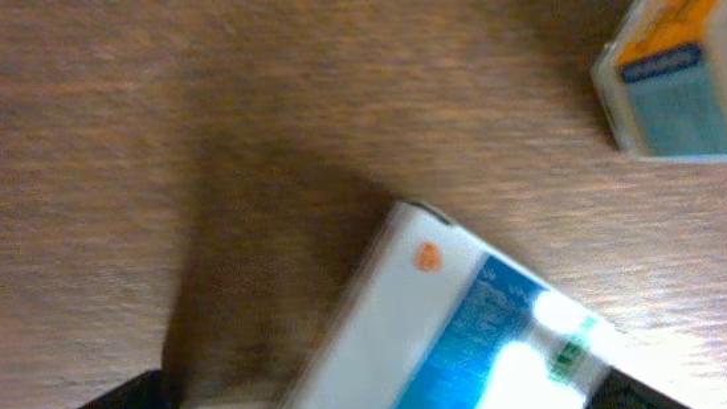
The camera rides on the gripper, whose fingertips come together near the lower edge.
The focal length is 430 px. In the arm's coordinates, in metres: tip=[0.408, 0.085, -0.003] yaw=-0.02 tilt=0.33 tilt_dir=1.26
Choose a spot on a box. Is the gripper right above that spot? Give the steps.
Box: at (456, 372)
Spot straight below the gripper: (378, 391)
Error right in the image ≈ 0.015 m
Error up in the image ≈ 0.009 m
Image right, in the arm's axes = (cos(yaw), sin(yaw)) = (cos(-0.02), sin(-0.02)) = (1.000, -0.020)
Image up, in the arm's axes = (-sin(yaw), cos(yaw)) = (0.020, 1.000)
Move = error right × image right + error up × image up = 0.015 × (1.000, -0.020) + 0.009 × (0.020, 1.000) = (0.015, 0.009) m
Target = tip + move = (0.408, 0.085) + (0.015, 0.009) = (0.423, 0.094) m
Distance to move = √(0.015² + 0.009²) = 0.017 m
Lined up (within 0.02 m)? 0.017 < 0.02, so yes
